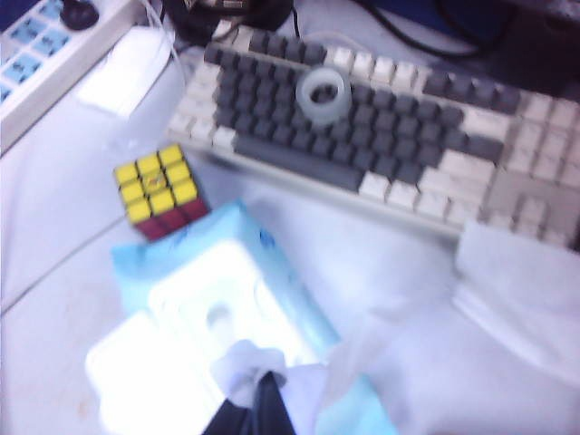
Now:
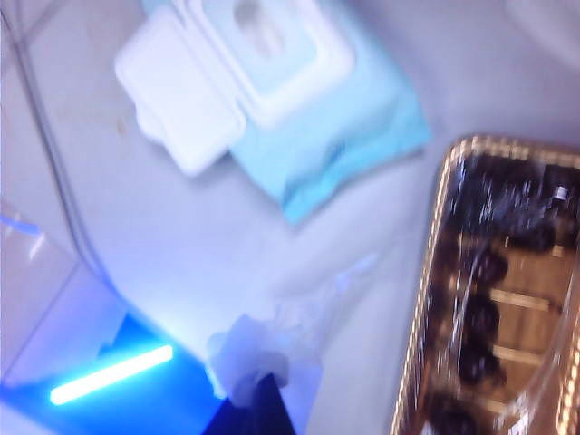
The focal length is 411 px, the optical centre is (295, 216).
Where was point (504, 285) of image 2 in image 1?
out of view
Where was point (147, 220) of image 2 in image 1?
out of view
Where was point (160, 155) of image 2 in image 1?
out of view
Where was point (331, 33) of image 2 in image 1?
[294, 335]
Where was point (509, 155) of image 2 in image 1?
out of view
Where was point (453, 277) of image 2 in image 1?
out of view
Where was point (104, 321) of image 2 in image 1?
out of view
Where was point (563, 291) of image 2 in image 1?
out of view
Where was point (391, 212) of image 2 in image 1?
out of view
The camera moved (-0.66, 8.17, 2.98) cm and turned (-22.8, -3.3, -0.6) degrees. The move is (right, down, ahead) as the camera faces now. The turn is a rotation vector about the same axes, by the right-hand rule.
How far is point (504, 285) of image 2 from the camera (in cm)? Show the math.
Match in image 1: out of view, so can't triangulate
Depth ≈ 28.3 cm
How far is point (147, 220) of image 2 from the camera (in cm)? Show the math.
Match in image 1: out of view, so can't triangulate
Depth ≈ 32.8 cm
